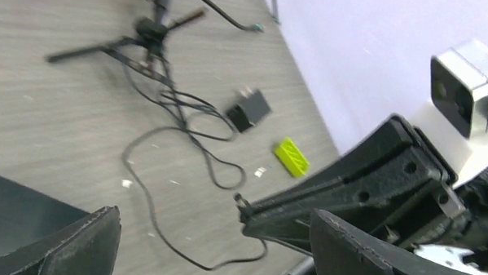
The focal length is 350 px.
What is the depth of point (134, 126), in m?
0.425
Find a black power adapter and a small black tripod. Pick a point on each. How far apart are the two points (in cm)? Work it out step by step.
Black power adapter: pixel (247, 113), depth ≈ 53.5 cm
Small black tripod: pixel (151, 30), depth ≈ 39.7 cm
Offset across the image ≈ 13.7 cm
Depth offset = 53.5 − 39.7 = 13.8 cm
Straight-line distance = √(offset across the image² + depth offset²) = √(13.7² + 13.8²) = 19.4 cm
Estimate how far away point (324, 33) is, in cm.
74.2
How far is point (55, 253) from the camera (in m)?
0.094
